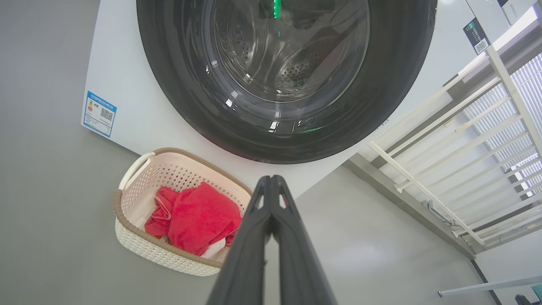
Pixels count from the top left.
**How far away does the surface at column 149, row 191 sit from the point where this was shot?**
494 mm

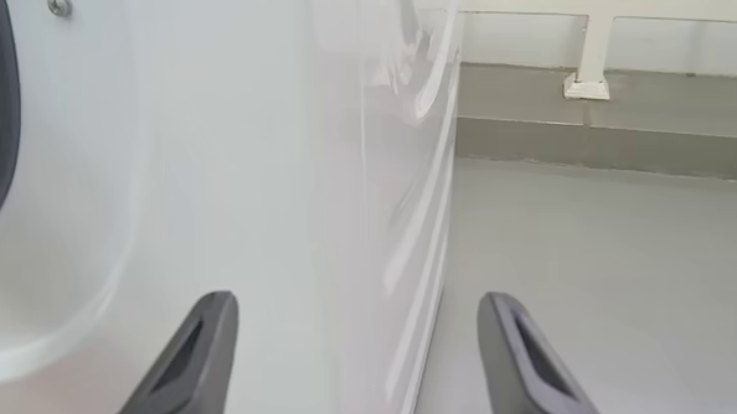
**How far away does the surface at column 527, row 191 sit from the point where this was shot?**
919 mm

